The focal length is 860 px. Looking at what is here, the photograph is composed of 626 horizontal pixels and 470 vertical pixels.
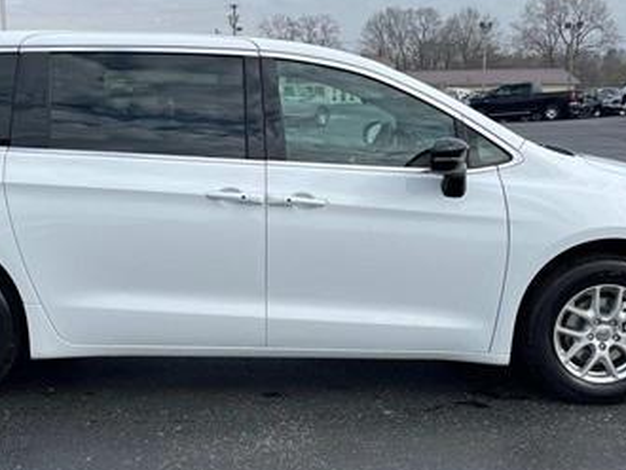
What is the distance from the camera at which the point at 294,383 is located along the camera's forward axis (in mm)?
4747

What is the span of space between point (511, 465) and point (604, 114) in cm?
4556

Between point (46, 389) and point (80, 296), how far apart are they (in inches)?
28.2

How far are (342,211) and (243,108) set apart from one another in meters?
0.71

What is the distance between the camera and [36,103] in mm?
4202

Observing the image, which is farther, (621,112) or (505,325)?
(621,112)

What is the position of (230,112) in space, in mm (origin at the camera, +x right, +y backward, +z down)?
(-412, -4256, -608)

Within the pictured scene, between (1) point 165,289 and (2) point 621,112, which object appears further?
(2) point 621,112

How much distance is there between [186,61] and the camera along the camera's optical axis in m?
4.31

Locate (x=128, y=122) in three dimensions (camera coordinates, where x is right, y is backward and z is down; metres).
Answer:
(-0.92, -4.22, -0.56)

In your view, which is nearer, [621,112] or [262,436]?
[262,436]

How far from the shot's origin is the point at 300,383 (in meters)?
4.75

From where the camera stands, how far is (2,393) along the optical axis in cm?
447

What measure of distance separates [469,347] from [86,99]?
228 centimetres

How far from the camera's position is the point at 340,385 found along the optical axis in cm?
472

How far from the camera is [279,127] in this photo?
4239 millimetres

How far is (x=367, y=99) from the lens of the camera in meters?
4.30

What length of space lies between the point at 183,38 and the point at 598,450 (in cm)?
283

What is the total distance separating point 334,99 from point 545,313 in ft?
4.89

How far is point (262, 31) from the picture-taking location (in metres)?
66.8

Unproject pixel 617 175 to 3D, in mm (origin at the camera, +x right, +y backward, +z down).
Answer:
(1543, -4489, -302)
